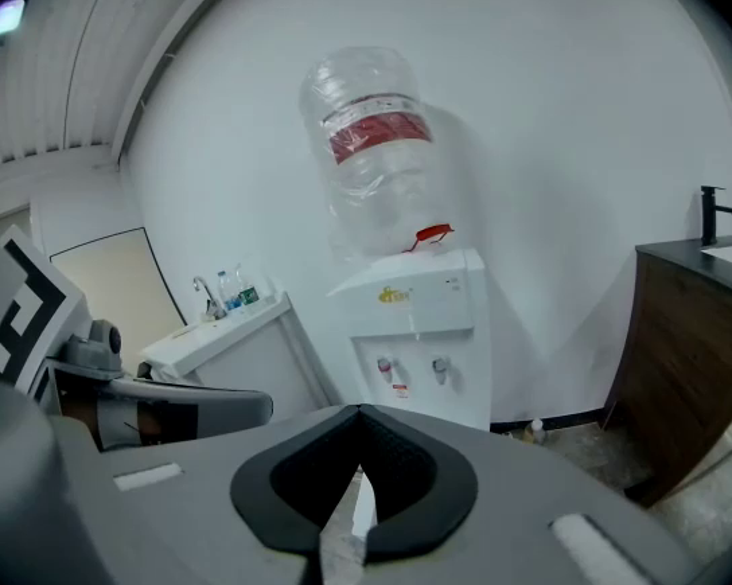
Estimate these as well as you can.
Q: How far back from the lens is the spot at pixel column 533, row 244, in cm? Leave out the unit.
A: 44
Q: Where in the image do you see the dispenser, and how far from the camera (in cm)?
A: column 417, row 326, 33 cm
